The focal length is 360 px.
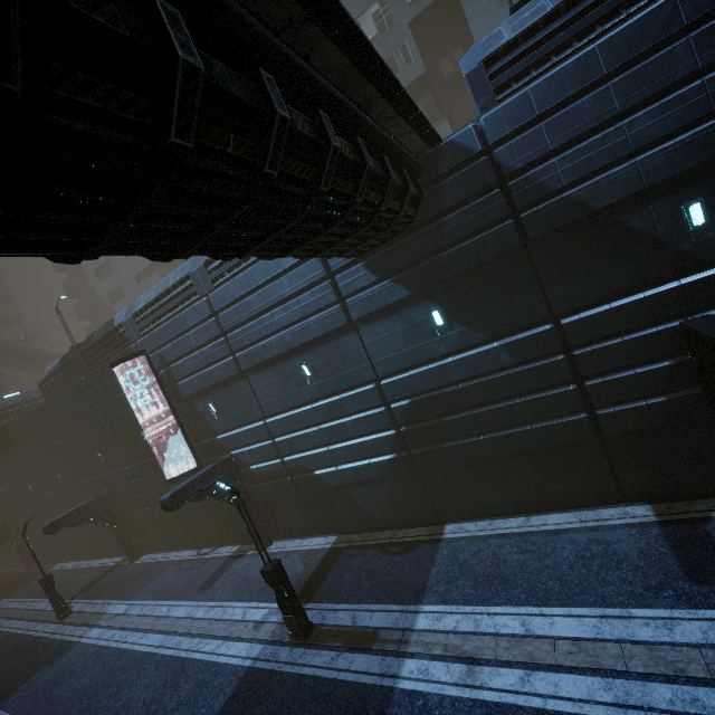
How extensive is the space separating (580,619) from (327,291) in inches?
449

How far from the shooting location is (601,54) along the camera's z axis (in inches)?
329

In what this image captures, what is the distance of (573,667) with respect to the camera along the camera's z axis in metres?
7.24

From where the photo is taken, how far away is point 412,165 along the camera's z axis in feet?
31.8

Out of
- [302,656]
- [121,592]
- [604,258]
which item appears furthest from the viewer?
[121,592]

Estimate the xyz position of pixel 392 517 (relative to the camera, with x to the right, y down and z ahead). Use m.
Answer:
(1.43, 6.51, 14.51)

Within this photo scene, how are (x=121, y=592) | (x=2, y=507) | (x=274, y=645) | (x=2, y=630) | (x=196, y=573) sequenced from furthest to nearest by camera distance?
1. (x=2, y=507)
2. (x=2, y=630)
3. (x=121, y=592)
4. (x=196, y=573)
5. (x=274, y=645)

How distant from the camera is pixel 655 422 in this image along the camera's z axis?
9734 millimetres

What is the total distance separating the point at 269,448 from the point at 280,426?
144 cm

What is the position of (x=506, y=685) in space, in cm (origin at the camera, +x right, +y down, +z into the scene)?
(310, 681, 743)

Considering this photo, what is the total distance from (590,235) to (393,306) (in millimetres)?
5851

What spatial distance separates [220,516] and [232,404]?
7045 millimetres

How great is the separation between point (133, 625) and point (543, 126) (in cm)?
2386

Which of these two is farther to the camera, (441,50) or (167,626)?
(441,50)

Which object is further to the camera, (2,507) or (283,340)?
(2,507)

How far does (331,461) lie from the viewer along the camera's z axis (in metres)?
14.9

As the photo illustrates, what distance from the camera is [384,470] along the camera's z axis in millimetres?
13836

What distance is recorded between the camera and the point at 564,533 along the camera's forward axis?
10625 millimetres

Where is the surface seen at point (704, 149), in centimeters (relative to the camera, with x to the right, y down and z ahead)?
(780, -469, 804)

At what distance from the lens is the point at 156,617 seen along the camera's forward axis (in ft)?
51.3

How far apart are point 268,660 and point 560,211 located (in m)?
15.2

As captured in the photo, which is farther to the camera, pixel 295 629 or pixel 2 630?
pixel 2 630

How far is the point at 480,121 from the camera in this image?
9.73m
